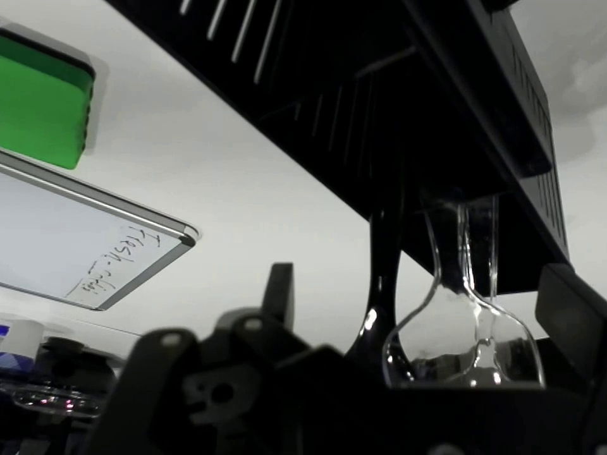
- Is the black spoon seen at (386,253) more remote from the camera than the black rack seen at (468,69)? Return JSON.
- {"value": true}
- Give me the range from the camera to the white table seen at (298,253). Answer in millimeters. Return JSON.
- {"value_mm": 478}
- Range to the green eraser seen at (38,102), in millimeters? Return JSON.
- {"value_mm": 296}
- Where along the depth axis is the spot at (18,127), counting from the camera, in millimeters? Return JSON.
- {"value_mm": 320}
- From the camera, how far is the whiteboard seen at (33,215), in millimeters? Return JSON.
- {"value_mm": 462}
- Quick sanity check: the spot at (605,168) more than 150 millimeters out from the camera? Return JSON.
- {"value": true}
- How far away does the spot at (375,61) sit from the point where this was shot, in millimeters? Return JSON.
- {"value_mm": 117}
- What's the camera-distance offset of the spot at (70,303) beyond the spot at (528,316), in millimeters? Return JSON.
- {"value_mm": 148}
